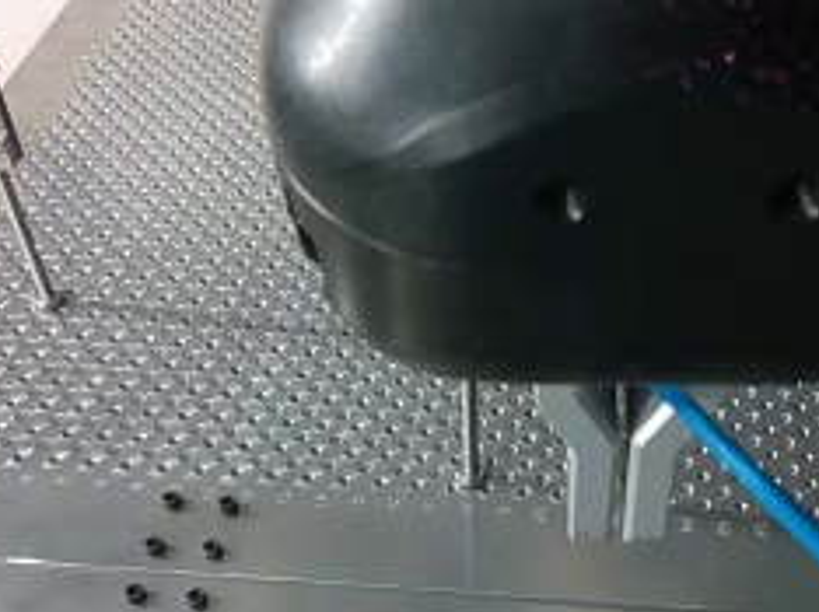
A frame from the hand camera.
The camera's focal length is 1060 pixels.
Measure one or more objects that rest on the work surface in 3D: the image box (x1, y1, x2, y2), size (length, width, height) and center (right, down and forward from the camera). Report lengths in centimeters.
- thin metal rod: [458, 378, 483, 490]; [2.2, 1.0, 5.7]; [3.4, 7.3, 56.9] cm

